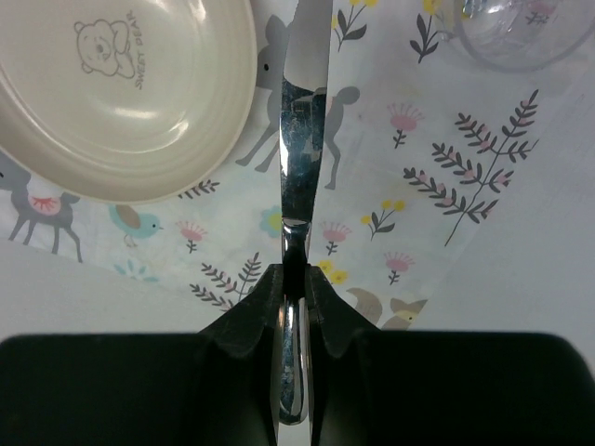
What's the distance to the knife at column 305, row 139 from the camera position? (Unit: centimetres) 11.7 centimetres
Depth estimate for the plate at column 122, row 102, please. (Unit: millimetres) 250 millimetres
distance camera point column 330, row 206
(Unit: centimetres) 27.4 centimetres
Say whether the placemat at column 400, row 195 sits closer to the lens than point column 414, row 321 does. yes
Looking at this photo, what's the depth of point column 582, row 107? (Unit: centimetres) 23.0 centimetres
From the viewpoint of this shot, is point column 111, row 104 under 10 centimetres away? no
